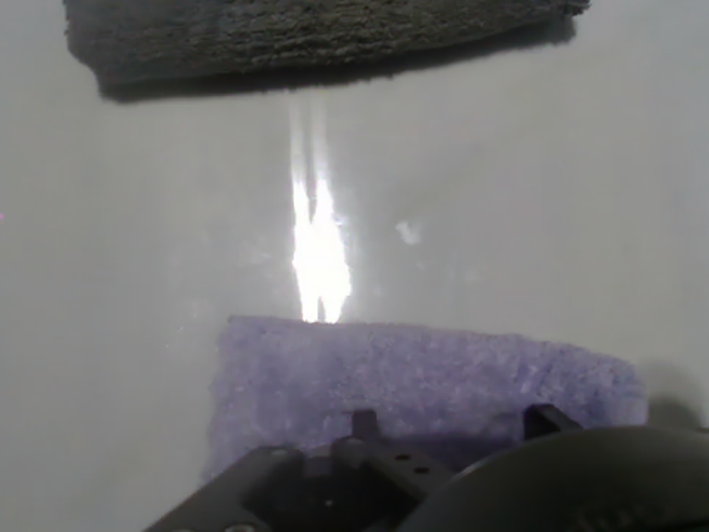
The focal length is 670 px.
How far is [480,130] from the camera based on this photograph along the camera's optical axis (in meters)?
0.268

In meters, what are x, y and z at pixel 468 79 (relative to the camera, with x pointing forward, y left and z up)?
(0.270, -0.046, 0.075)

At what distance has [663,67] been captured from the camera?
27.2 cm

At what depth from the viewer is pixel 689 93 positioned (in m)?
0.271

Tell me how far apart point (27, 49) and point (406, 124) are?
0.510 ft

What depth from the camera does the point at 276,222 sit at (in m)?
0.262

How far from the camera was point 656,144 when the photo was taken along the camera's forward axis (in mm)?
268

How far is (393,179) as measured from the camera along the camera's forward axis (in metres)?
0.265

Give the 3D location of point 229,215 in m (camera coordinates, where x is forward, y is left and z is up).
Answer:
(0.262, 0.049, 0.020)

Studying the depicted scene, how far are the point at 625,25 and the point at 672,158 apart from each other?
0.057m

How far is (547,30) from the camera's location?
27.3 centimetres

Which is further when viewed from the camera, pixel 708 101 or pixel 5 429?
pixel 708 101

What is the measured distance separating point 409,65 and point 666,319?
0.141 meters

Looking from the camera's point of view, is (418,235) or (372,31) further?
(418,235)

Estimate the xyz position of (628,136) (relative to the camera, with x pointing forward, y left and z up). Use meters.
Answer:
(0.268, -0.108, 0.051)

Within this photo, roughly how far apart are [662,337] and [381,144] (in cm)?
13.1

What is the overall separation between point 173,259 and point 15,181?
7.0 centimetres

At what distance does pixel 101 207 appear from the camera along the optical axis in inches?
10.27

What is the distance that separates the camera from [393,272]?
0.260 m
